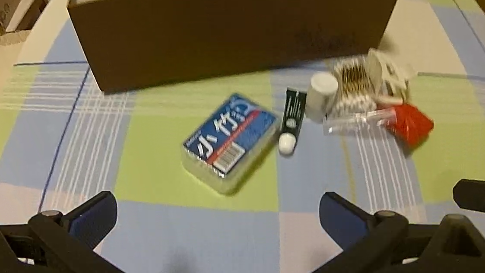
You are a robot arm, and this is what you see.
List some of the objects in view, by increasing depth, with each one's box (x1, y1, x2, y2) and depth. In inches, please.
blue and white box: [182, 94, 279, 194]; 10.4 in
red plastic packet: [387, 104, 434, 148]; 10.8 in
black tube: [279, 89, 307, 156]; 12.7 in

